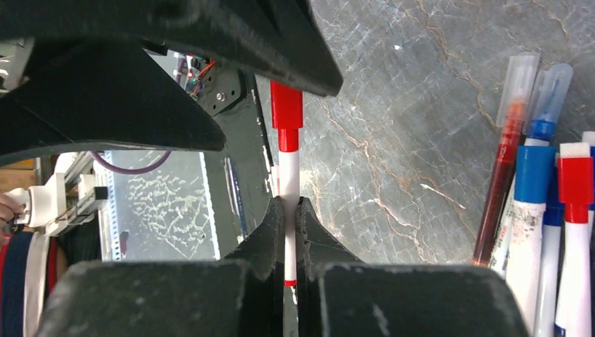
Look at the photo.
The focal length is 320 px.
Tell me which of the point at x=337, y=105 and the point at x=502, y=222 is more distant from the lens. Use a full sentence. Of the two, the point at x=337, y=105 and the point at x=502, y=222, the farther is the point at x=337, y=105.
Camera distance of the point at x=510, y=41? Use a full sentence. The point at x=510, y=41 sits 197 millimetres from the camera.
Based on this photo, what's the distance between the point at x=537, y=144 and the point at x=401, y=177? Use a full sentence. The straight-line distance between the point at x=537, y=144 and the point at x=401, y=177 is 88 millimetres.
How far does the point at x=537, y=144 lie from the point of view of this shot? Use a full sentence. The estimated depth of the point at x=537, y=144 from the camera is 178 millimetres.
